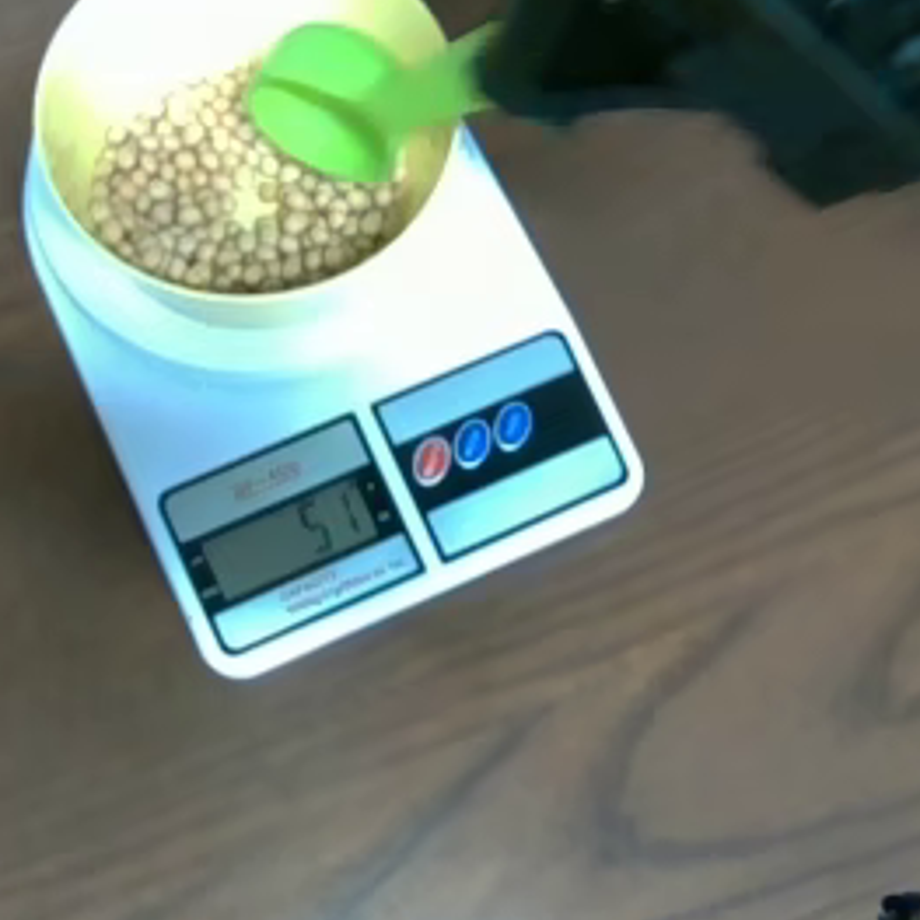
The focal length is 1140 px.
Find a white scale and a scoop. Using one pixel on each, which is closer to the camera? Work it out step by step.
White scale: at (376, 446), depth ≈ 35.7 cm
Scoop: at (337, 99), depth ≈ 28.6 cm
Compare the depths: 28.6 < 35.7
Closer: scoop
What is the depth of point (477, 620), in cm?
36.4
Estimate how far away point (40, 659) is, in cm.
35.9
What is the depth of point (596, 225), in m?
0.40
